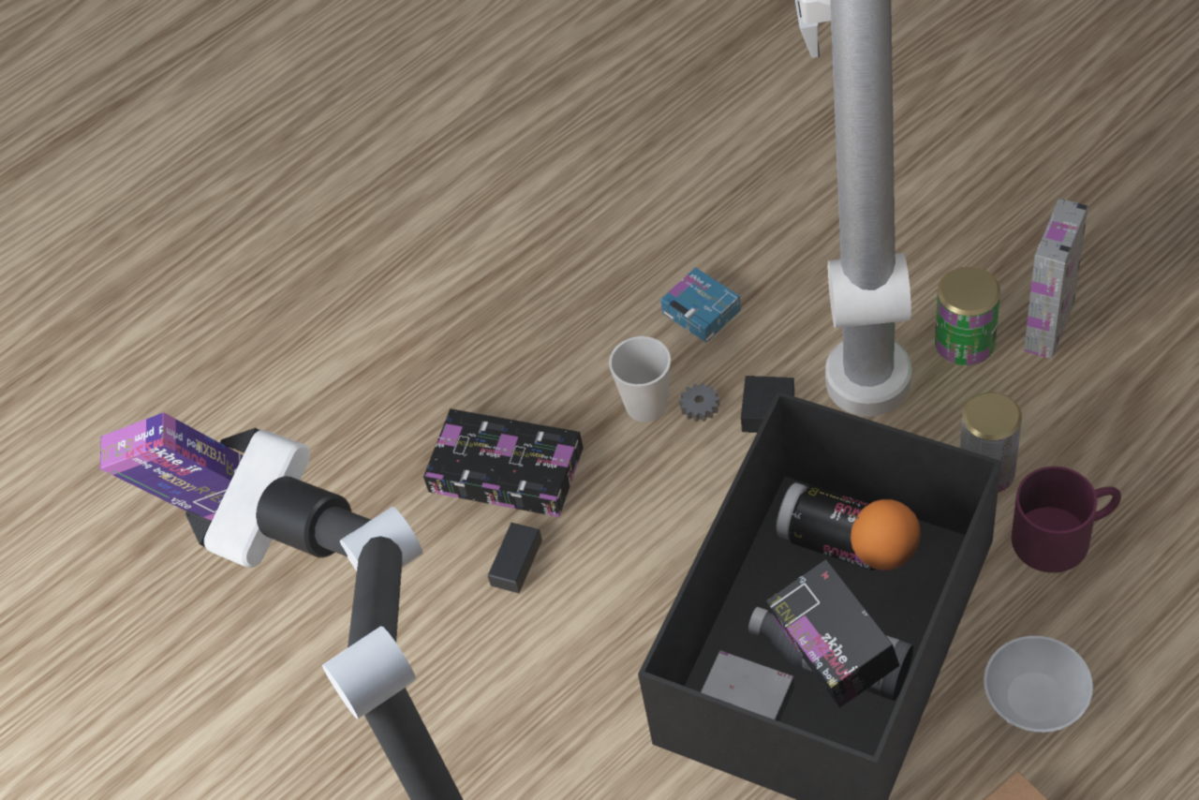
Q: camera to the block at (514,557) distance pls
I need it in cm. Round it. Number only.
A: 225
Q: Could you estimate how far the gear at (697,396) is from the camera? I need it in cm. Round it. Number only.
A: 237
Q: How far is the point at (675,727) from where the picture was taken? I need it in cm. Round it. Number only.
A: 206
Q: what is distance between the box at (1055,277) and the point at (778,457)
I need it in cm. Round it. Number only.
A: 38
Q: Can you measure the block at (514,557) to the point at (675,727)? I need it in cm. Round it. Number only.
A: 31
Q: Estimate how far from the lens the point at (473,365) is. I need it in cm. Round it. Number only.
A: 245
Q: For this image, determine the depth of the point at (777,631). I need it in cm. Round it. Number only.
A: 213
